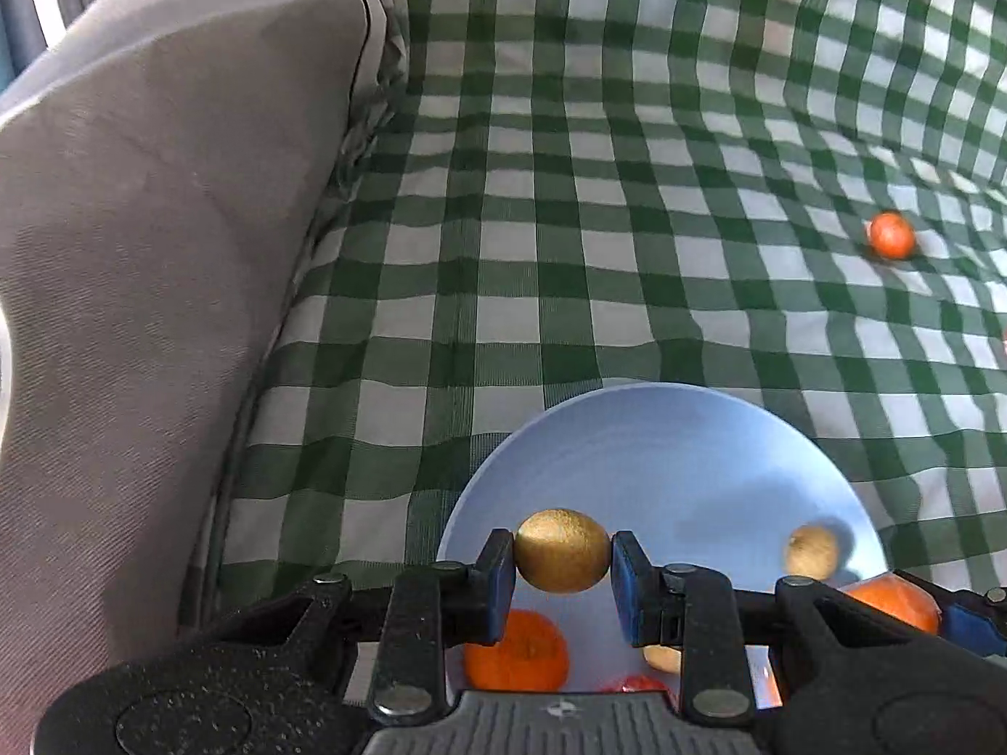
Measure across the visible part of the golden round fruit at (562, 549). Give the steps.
True size ≈ 2.3 cm
Edge pixels: (562, 509), (562, 593)
Size in the image = 593 - 509 = 84 px
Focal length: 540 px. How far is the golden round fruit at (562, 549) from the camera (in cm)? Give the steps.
Distance = focal length · true size / size in the image = 540 · 2.3 / 84 = 14.8 cm
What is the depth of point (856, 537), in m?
0.21
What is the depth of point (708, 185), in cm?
35.6
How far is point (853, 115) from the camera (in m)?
0.43
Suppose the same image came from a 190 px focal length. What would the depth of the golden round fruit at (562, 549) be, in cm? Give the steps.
Distance = focal length · true size / size in the image = 190 · 2.3 / 84 = 5.2 cm
